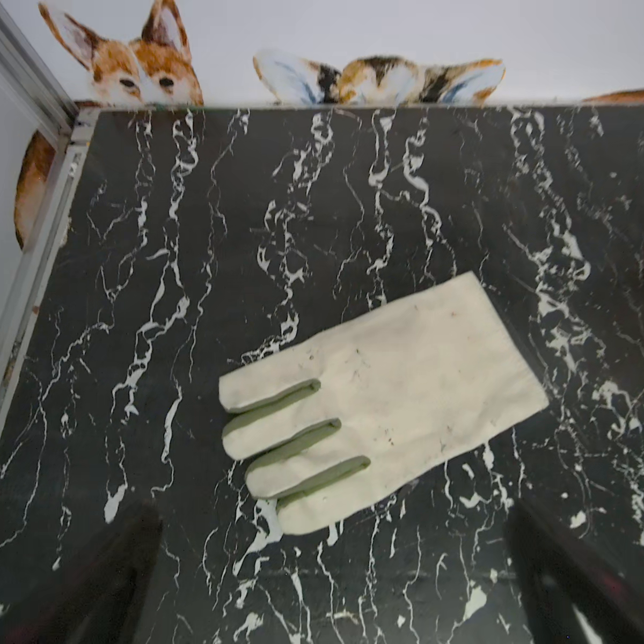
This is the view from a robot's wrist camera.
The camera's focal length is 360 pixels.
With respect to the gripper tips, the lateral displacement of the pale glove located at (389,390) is 4.5 cm right.
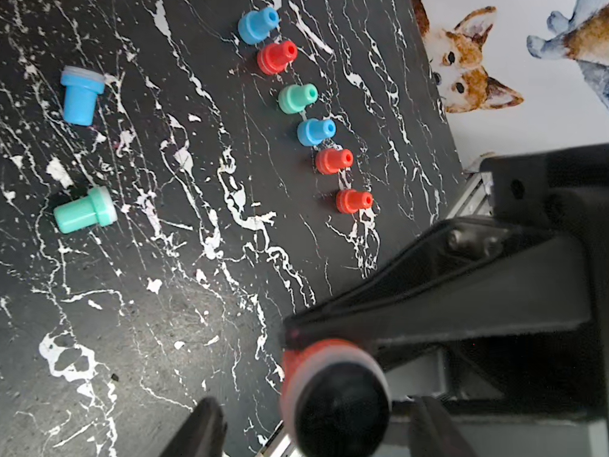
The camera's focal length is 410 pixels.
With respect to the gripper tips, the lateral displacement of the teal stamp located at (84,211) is 15.9 cm left.
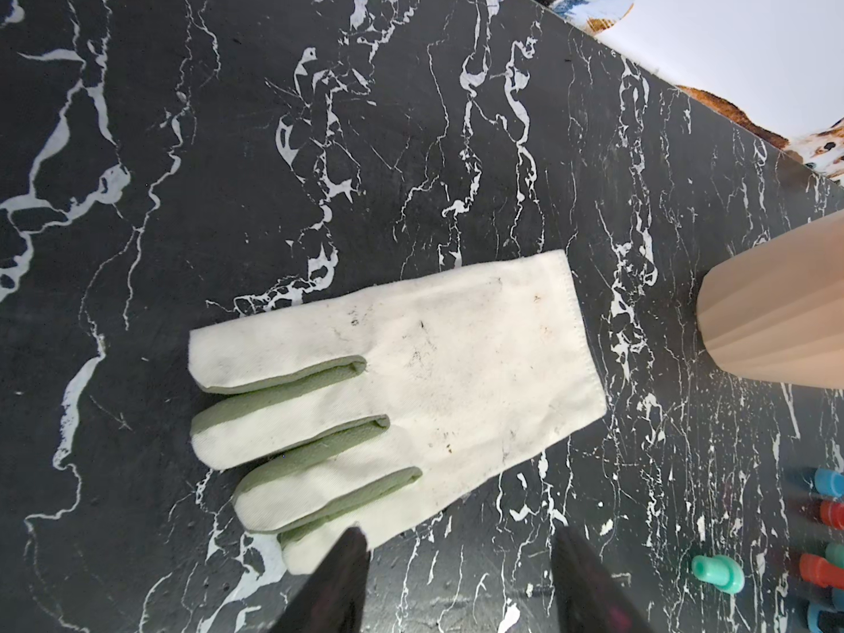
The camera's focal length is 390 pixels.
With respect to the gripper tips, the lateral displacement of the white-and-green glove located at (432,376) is 2.0 cm left.
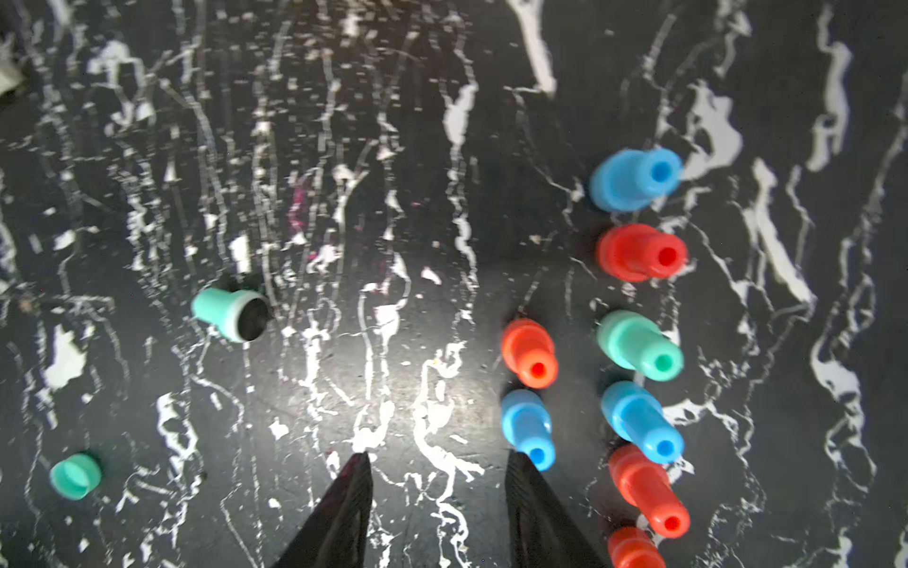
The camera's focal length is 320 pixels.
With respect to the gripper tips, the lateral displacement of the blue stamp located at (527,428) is 4.2 cm right.
